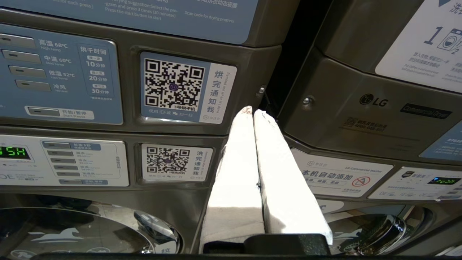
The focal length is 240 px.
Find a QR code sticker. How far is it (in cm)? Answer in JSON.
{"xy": [174, 79], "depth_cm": 25.7}
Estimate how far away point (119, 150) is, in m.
0.316
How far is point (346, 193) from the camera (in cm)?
46.0
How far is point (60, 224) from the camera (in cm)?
47.8
